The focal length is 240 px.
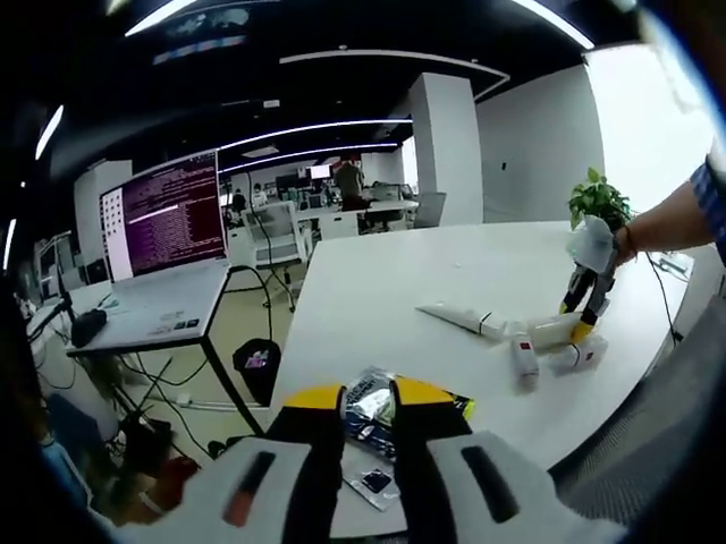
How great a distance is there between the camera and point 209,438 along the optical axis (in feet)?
2.673

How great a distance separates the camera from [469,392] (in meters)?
0.257

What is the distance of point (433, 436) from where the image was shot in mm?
62

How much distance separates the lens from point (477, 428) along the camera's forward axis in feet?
0.669

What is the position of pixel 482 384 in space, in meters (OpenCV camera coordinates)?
(0.151, 0.148, 0.264)

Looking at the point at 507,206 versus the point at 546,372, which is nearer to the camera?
the point at 546,372

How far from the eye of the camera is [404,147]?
5195 millimetres

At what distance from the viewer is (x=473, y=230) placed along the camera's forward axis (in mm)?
1130

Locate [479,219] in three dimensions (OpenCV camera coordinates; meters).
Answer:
(1.568, -0.742, 3.056)

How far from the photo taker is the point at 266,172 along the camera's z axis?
5.029 m

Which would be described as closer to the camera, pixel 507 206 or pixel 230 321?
pixel 230 321

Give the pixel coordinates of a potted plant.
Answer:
[598,202]

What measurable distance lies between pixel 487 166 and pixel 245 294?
4302 millimetres

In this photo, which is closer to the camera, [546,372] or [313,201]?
[546,372]

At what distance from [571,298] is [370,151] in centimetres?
581.3

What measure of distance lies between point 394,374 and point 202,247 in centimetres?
42.6

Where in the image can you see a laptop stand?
[163,215]

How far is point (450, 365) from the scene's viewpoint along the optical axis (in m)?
0.310

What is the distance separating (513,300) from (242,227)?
8.854 ft
